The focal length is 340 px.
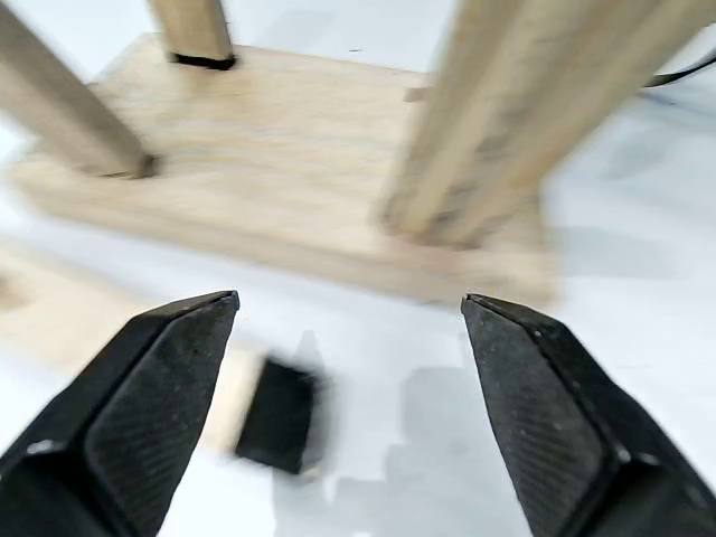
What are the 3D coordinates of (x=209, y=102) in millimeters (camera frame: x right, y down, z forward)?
(-76, -94, 174)

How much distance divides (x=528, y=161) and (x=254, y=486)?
131 mm

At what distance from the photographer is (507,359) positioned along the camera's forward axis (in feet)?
0.240

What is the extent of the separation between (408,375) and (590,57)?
0.354ft

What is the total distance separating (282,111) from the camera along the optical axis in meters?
0.172

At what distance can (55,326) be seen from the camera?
4.74 inches

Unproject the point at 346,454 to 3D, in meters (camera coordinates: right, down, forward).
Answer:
(-0.004, 0.059, 0.119)

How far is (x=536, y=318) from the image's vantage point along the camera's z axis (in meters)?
0.073

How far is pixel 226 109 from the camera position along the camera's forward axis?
0.172 m

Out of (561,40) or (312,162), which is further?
(312,162)

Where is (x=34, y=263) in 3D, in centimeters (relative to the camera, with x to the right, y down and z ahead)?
(-12.8, -0.9, 13.3)

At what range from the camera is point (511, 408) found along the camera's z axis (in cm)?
7.0

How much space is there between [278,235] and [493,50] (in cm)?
9.3

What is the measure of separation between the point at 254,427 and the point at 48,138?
13.0cm

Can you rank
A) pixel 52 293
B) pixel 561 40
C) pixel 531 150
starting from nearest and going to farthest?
1. pixel 561 40
2. pixel 531 150
3. pixel 52 293

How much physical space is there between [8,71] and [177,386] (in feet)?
0.357

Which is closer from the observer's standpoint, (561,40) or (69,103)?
(561,40)

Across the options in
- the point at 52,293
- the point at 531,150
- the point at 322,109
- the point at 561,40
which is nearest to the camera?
the point at 561,40

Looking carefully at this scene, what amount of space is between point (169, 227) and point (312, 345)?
80 millimetres

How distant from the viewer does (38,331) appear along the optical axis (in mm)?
119

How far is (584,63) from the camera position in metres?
0.065

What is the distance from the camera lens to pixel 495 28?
0.064 meters

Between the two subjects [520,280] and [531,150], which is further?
[520,280]
